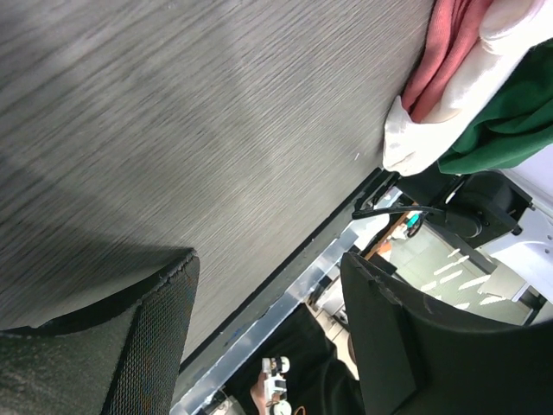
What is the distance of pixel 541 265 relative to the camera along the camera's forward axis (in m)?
0.375

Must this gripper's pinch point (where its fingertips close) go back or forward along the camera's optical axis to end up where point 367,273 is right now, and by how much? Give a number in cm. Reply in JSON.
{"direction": "back", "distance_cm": 4.2}

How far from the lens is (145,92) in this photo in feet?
0.234

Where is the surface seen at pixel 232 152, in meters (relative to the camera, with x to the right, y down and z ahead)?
(-0.015, -0.019, 0.116)

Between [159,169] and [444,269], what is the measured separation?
12.271 feet

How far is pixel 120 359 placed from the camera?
0.233 feet

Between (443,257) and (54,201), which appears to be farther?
(443,257)

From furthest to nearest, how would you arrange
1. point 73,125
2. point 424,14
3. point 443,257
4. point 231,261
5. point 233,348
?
1. point 443,257
2. point 233,348
3. point 231,261
4. point 424,14
5. point 73,125

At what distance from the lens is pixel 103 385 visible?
0.210 feet

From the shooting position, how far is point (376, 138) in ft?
0.881

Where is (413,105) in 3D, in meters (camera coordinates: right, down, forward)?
(0.093, -0.071, 0.230)

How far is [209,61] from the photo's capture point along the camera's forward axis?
7.9 centimetres

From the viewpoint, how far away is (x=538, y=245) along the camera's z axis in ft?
1.228

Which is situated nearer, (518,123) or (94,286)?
(94,286)

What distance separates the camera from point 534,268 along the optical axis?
37.9cm

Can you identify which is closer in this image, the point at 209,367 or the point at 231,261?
the point at 231,261

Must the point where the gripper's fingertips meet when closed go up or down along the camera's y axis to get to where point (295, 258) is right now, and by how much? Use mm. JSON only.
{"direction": "down", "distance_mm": 35}

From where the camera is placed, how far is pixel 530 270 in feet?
1.254

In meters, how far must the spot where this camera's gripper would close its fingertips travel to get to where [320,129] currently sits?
0.063

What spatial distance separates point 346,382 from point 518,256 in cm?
79.3

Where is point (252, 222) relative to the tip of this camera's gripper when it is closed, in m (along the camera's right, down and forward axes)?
(-0.010, -0.011, 0.034)

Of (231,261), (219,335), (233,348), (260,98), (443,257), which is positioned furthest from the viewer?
(443,257)

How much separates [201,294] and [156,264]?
0.251ft

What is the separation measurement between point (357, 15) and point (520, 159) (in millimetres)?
206

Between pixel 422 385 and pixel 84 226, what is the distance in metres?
0.086

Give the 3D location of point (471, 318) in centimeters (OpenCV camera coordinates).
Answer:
(3.9, 2.2, 6.8)

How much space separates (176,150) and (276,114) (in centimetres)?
4.3
